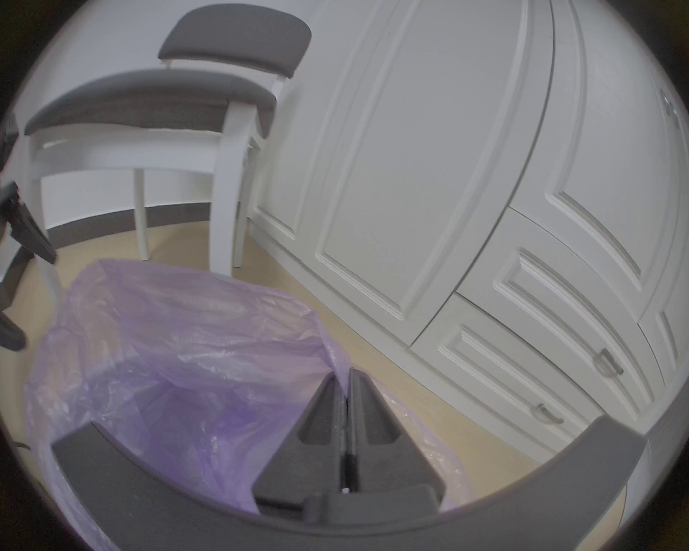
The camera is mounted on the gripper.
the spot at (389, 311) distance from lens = 0.43 metres.
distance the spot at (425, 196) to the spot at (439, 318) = 0.25 metres.
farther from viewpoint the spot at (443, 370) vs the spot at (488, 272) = The spot at (443, 370).
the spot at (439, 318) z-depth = 0.36 metres.
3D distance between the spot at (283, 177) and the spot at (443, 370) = 0.72 metres.
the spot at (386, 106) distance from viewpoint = 0.31 metres.
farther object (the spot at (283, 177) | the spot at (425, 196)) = The spot at (283, 177).
